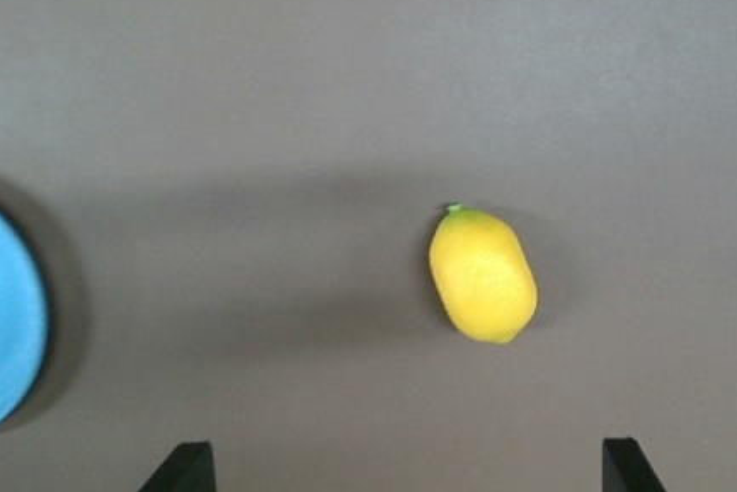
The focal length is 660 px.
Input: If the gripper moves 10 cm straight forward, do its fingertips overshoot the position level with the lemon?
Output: no
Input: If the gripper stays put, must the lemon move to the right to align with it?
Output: no
